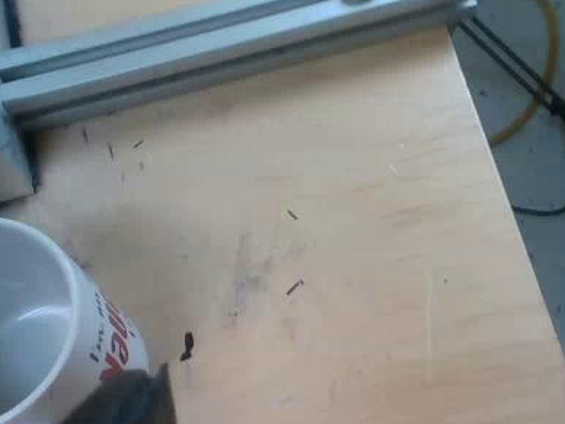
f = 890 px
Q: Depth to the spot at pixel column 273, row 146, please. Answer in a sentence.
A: The estimated depth of the spot at pixel column 273, row 146 from the camera is 45.1 cm.
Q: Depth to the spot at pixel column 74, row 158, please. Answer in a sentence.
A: The estimated depth of the spot at pixel column 74, row 158 from the camera is 46.0 cm.
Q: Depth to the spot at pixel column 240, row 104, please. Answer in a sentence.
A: The estimated depth of the spot at pixel column 240, row 104 from the camera is 46.3 cm.
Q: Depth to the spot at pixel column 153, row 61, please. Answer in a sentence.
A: The estimated depth of the spot at pixel column 153, row 61 from the camera is 43.9 cm.
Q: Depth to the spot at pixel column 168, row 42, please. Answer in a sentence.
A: The estimated depth of the spot at pixel column 168, row 42 from the camera is 44.4 cm.
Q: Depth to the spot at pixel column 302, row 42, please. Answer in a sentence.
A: The estimated depth of the spot at pixel column 302, row 42 from the camera is 45.8 cm.
